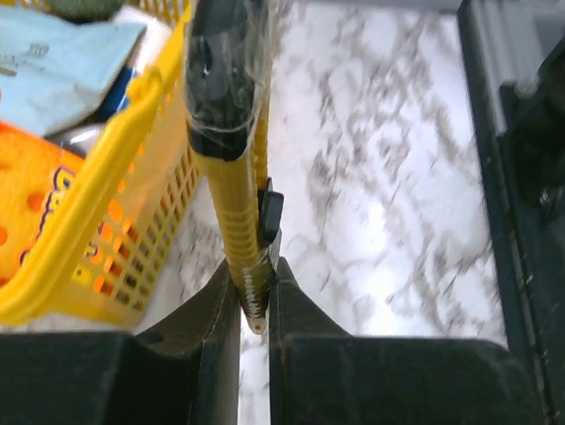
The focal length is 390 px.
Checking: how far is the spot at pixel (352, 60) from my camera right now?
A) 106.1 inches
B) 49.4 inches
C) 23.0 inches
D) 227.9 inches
C
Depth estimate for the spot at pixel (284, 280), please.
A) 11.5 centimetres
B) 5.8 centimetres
A
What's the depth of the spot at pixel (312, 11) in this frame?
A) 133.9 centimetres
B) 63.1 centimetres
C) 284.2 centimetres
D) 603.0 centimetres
B
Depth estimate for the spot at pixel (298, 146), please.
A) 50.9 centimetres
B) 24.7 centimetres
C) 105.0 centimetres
A
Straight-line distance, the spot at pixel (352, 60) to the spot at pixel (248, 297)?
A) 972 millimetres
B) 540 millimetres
B
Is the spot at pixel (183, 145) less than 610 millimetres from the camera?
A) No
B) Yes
B
